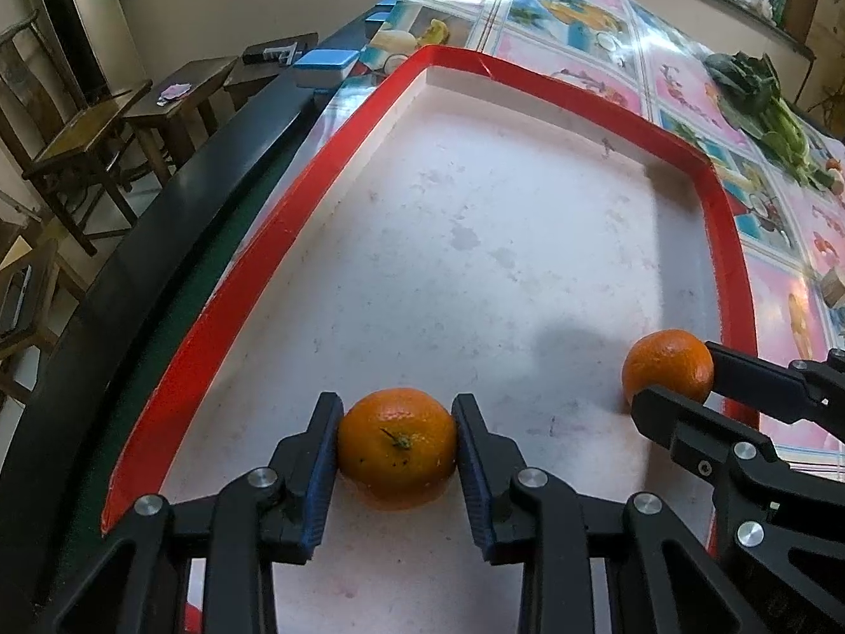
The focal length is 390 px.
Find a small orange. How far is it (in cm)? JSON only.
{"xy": [395, 439], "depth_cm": 8.8}
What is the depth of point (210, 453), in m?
0.112
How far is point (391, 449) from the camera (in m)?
0.087
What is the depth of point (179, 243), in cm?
17.5
